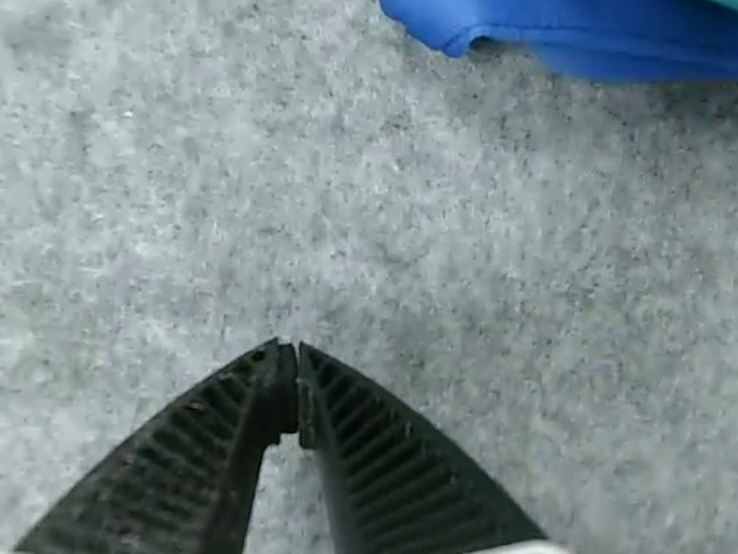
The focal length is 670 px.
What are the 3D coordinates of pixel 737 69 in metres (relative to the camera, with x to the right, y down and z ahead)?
(0.074, -0.041, 0.137)

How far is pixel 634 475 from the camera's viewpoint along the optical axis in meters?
0.141

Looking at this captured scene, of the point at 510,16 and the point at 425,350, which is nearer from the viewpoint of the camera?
the point at 510,16

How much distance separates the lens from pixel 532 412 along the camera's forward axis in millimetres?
140

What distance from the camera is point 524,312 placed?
14.0cm

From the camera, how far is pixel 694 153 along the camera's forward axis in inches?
5.68

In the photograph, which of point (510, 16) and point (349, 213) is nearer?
point (510, 16)

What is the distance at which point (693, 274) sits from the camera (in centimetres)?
14.3

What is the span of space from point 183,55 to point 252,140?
22mm

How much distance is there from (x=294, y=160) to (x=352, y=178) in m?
0.012

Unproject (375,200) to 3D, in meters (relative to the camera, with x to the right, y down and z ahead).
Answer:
(0.001, -0.016, 0.138)

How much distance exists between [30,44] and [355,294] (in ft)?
0.272

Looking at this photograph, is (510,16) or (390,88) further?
(390,88)

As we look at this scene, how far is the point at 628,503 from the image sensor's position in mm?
141

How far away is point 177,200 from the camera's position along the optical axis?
0.135m

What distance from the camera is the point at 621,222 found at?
143 mm

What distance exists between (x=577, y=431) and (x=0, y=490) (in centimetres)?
11.6

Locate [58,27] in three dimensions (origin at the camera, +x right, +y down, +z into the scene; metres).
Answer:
(-0.063, -0.051, 0.133)

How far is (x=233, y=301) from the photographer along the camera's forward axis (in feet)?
0.443

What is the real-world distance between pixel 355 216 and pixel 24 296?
68mm
